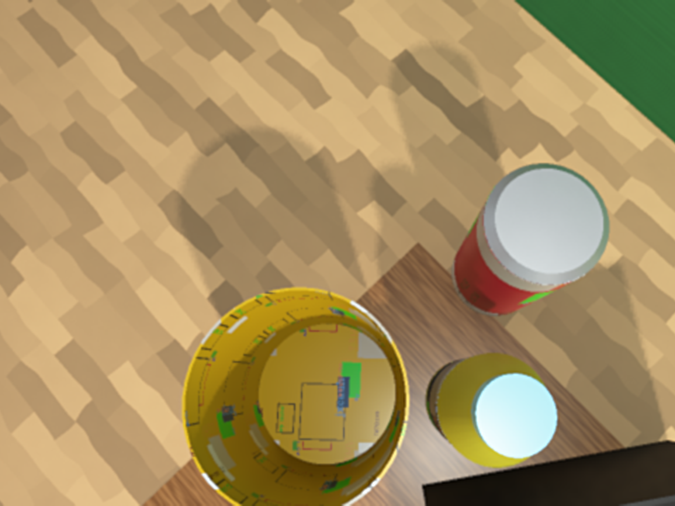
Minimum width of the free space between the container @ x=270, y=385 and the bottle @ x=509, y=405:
0.6 inches
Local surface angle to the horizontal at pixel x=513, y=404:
0 degrees
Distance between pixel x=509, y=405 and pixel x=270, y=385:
7.1 inches
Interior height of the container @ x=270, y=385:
4.9 inches
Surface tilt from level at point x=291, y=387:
0 degrees
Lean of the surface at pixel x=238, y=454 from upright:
1 degree
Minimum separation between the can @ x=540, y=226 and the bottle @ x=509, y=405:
1.1 inches
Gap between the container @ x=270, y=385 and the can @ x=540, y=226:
2.1 inches
